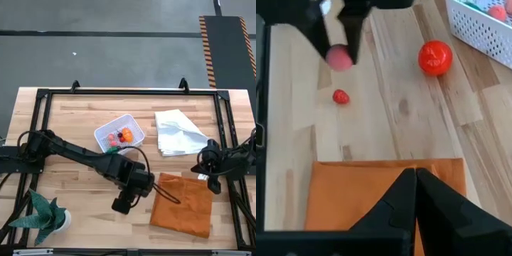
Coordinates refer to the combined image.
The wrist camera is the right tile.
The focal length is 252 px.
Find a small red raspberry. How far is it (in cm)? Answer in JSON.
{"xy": [341, 97], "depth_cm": 42.4}
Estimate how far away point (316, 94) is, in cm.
46.0
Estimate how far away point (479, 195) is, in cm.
32.8
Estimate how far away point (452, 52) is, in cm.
42.9
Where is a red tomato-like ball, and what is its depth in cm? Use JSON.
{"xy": [434, 58], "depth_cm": 38.7}
